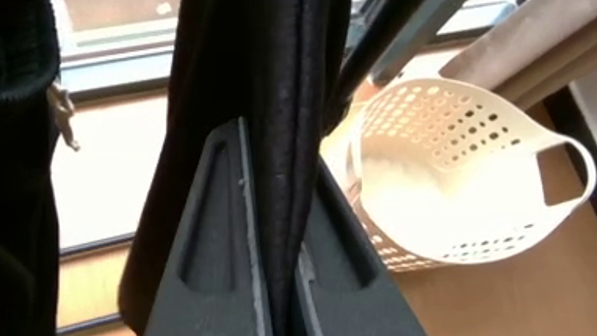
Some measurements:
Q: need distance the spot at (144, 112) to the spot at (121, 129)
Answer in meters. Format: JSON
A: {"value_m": 0.08}
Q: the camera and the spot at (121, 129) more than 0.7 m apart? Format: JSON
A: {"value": true}
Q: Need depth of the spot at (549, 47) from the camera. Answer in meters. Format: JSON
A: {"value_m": 1.17}
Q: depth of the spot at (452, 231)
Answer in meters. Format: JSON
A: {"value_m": 1.33}
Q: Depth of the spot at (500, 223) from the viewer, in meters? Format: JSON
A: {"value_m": 1.21}
